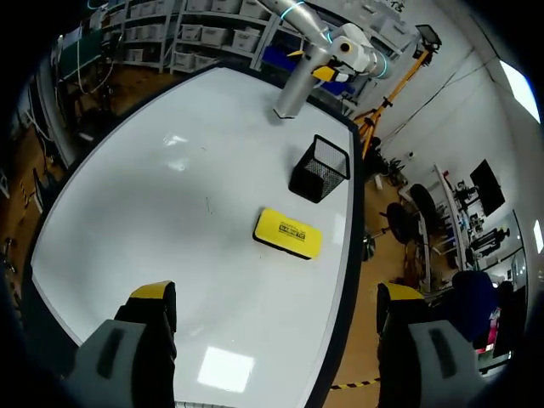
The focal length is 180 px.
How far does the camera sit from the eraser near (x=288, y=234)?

~10.8in

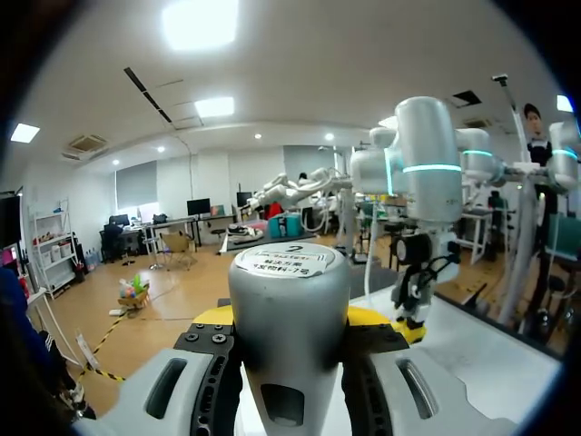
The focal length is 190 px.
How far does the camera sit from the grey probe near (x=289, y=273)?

~2.6in

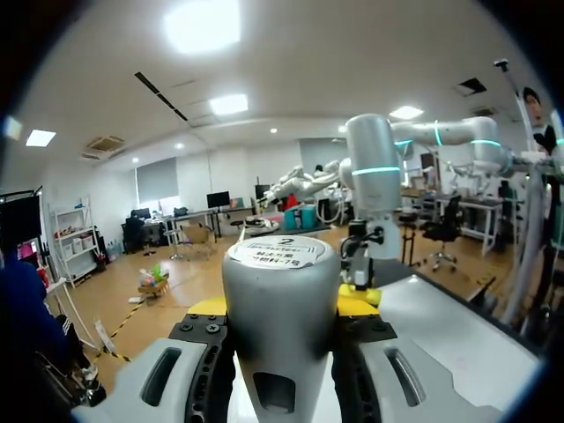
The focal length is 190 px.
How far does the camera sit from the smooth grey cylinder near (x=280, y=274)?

~2.5in

